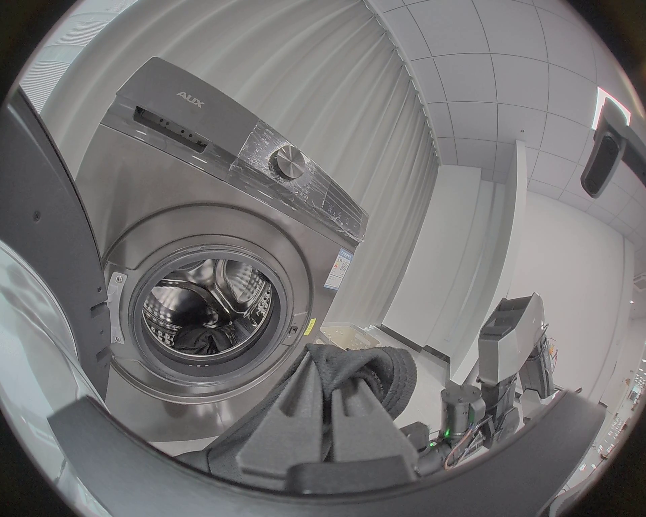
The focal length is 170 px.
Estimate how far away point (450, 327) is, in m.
1.974
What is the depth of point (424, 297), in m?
2.186
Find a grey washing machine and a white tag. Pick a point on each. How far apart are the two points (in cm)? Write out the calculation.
Grey washing machine: at (227, 239), depth ≈ 26.9 cm
White tag: at (344, 257), depth ≈ 46.7 cm
Difference across the image ≈ 21.9 cm
Depth difference = 46.7 - 26.9 = 19.8 cm
Total distance = √(difference across the image² + depth difference²) = √(21.9² + 19.8²) = 29.5 cm
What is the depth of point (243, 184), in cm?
24.5
